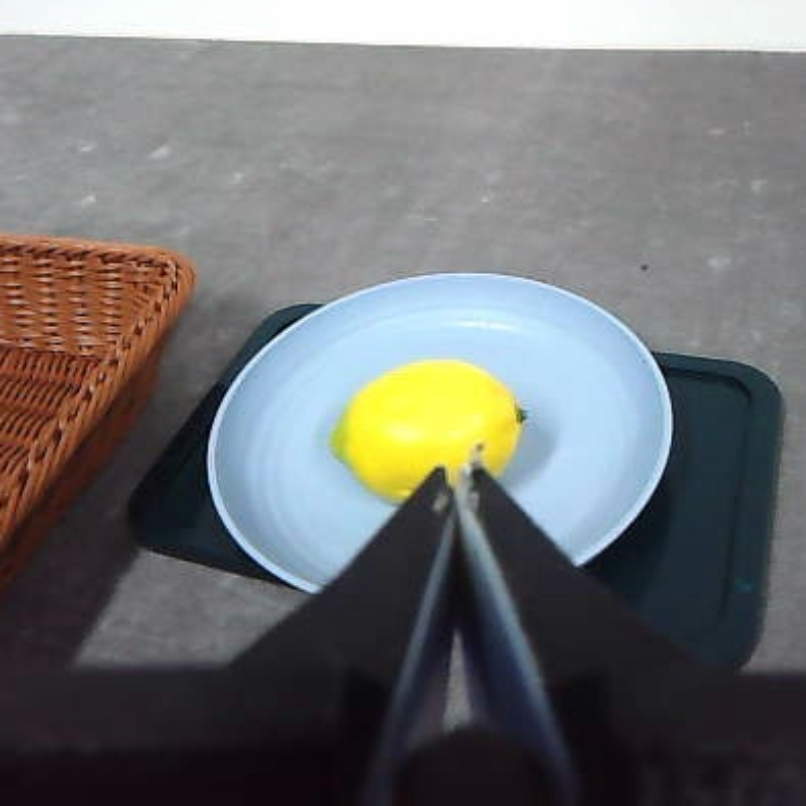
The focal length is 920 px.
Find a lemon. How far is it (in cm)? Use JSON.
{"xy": [421, 417], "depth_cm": 35.9}
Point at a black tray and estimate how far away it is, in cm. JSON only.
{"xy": [688, 566], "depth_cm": 35.7}
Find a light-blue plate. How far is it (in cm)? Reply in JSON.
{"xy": [584, 470], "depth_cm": 39.2}
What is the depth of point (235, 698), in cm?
5.6
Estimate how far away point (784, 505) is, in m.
0.381
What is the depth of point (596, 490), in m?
0.381
